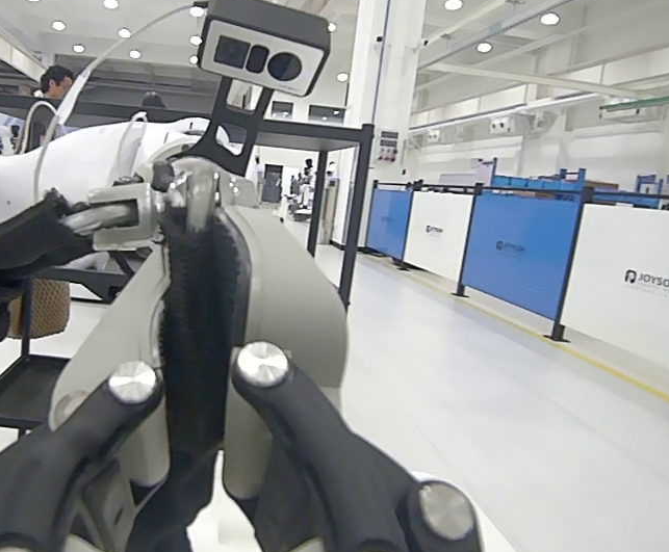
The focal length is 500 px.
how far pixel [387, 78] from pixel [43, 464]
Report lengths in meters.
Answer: 5.198
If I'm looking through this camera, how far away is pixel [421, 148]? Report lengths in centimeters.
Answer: 691.6
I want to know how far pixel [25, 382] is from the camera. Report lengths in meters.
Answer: 0.957
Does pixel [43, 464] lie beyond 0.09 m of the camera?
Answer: no
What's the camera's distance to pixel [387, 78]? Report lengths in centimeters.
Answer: 487.6
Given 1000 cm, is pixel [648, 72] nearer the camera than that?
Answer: yes
